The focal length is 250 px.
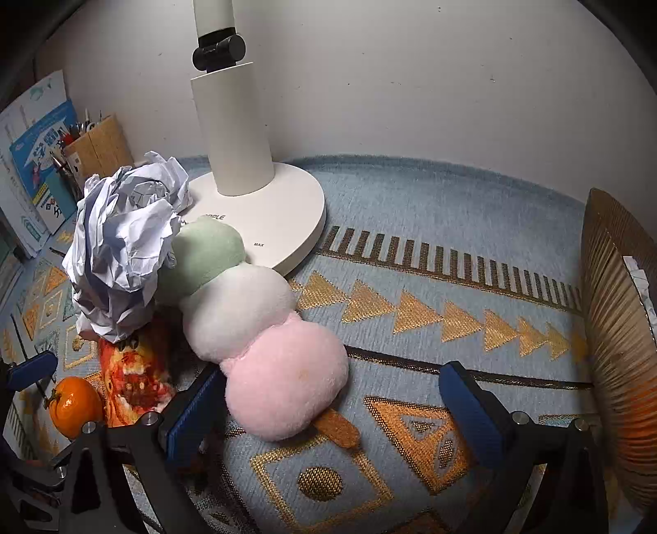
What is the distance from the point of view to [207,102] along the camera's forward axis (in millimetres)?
117

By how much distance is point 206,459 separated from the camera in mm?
81

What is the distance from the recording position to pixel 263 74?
0.181 metres

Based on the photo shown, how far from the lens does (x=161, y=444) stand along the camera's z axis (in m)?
0.053

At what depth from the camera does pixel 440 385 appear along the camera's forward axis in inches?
3.83

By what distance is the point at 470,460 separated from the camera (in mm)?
74

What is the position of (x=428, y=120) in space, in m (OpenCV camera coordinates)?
(0.090, -0.153, 0.182)

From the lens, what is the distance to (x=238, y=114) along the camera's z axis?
0.431 ft

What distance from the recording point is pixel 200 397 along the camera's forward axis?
7.7 centimetres

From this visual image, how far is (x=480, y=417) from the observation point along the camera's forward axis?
0.214 feet
